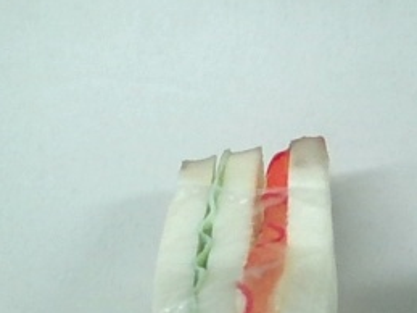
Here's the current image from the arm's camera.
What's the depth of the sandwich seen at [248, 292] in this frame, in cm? 14.9 cm or so.
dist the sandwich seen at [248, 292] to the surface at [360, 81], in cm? 13.0 cm
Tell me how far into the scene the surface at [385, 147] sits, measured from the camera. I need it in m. I'd say 0.248 m.
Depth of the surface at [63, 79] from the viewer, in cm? About 27.0 cm from the camera.
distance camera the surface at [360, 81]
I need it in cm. Estimated at 25.1 cm.
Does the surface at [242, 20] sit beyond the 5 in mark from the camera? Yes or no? Yes.
